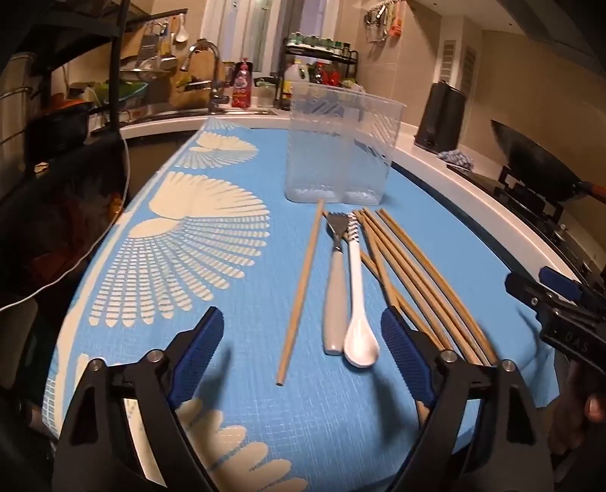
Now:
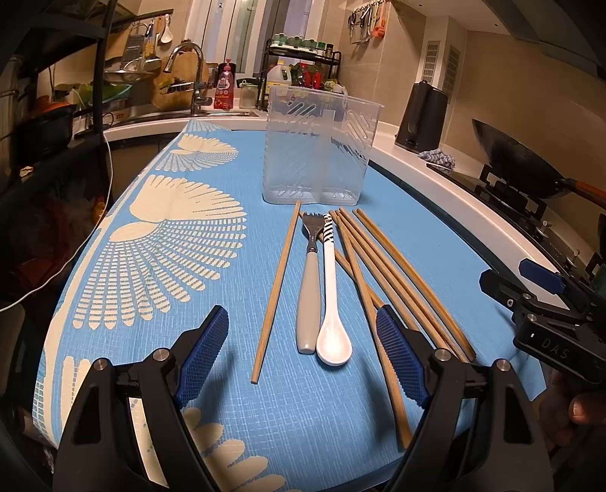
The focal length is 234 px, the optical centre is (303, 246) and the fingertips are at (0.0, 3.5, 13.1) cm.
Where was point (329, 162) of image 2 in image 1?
[351, 161]
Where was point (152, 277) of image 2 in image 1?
[173, 274]
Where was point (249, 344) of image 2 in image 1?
[274, 345]
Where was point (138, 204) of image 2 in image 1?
[158, 201]
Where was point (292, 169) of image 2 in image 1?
[315, 168]
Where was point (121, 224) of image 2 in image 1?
[140, 221]
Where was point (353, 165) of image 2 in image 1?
[376, 165]
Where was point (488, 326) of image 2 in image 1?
[511, 327]
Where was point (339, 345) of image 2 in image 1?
[366, 346]
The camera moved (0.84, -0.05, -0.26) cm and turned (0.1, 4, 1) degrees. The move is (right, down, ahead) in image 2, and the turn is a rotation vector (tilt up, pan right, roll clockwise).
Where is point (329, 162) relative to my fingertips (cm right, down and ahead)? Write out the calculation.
Match in image 1: (351, 161)
Lens distortion: small
Corrected for the turn = (351, 161) rotated by (-0.1, -4, -1) degrees = (333, 162)
Disparity in x = 333 − 329 = 4 px, too small to triangulate
Estimated depth ≈ 29.1 cm
Right of the camera ≈ 3.4 cm
Down from the camera ≈ -11.0 cm
Offset = (right, down, depth) − fingertips = (3.4, -11.0, 29.1) − (0.0, 3.5, 13.1) = (3.4, -14.5, 16.0) cm
Between the fingers? no
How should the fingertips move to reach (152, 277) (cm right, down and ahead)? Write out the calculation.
Match in image 1: (173, 274)
Lens distortion: too large to triangulate
Estimated depth ≈ 16.3 cm
Right of the camera ≈ -12.5 cm
Down from the camera ≈ 2.6 cm
Offset = (right, down, depth) − fingertips = (-12.5, 2.6, 16.3) − (0.0, 3.5, 13.1) = (-12.5, -0.9, 3.2) cm
Between the fingers? no
